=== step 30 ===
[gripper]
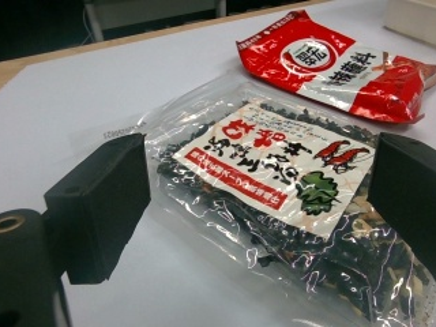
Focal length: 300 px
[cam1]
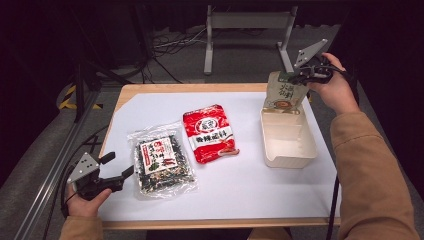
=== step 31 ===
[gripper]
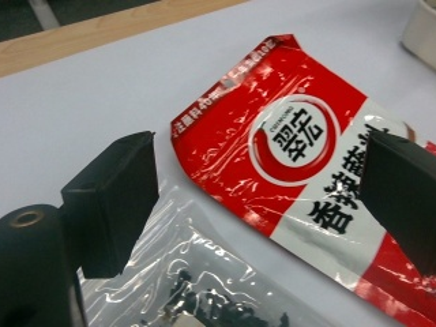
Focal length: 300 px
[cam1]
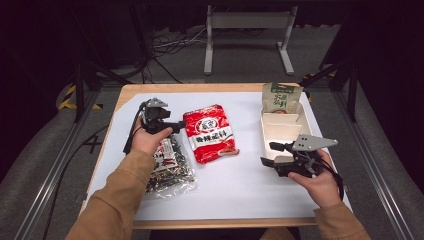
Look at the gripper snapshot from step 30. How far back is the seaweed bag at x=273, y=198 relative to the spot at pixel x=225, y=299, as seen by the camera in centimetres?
2.6
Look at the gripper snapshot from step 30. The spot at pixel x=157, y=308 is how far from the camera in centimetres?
15.7
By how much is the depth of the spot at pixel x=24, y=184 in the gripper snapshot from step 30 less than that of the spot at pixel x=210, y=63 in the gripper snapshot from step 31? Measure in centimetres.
5.6
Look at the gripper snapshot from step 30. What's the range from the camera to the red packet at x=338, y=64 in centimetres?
34.7
